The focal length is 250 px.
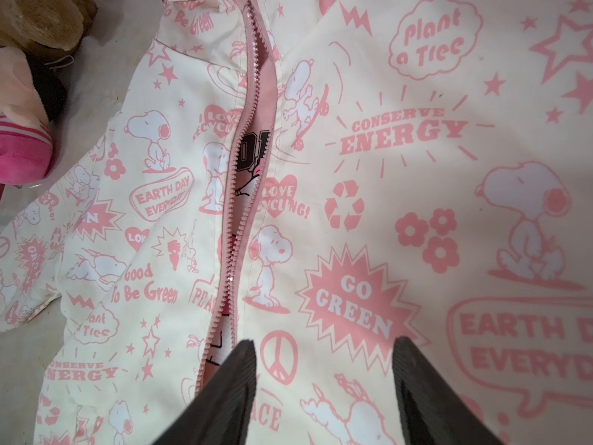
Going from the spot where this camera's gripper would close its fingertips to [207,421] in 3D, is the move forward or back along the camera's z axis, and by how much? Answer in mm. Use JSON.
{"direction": "back", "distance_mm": 32}

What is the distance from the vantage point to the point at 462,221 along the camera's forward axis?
0.117 meters

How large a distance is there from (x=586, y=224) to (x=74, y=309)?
1.292ft

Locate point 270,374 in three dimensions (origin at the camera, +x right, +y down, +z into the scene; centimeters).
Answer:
(-1.6, 9.1, 16.4)

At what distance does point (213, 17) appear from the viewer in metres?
0.211

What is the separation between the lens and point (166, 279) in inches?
8.90

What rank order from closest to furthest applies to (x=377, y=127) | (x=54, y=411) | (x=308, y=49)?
(x=377, y=127)
(x=308, y=49)
(x=54, y=411)

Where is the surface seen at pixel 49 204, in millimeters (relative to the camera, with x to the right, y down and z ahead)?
(-338, -23, 380)

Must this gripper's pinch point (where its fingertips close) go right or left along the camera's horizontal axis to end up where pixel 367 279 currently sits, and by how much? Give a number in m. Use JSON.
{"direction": "right", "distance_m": 0.031}

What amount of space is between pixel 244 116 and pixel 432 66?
14.0 centimetres

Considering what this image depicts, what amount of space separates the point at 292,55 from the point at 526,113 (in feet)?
0.499

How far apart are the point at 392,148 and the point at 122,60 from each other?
0.401m

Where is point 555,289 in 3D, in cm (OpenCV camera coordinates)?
(11.1, 2.7, 9.6)

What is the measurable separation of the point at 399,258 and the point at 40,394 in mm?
358

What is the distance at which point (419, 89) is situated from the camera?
12.9cm

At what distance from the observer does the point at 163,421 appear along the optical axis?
0.208m

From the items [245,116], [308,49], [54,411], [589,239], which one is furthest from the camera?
[54,411]

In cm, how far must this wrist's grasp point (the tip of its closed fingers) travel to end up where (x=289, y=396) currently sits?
8.0

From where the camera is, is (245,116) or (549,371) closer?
(549,371)

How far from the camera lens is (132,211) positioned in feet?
0.828

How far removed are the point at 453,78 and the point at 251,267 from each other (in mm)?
162

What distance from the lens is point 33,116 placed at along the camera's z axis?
38.6 centimetres

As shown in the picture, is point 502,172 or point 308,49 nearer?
point 502,172

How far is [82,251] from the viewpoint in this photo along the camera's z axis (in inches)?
10.80

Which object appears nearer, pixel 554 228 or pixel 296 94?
pixel 554 228

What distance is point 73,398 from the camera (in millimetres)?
260

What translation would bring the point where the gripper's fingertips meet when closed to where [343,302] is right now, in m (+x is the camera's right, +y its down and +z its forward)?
(0.018, -0.006, 0.049)
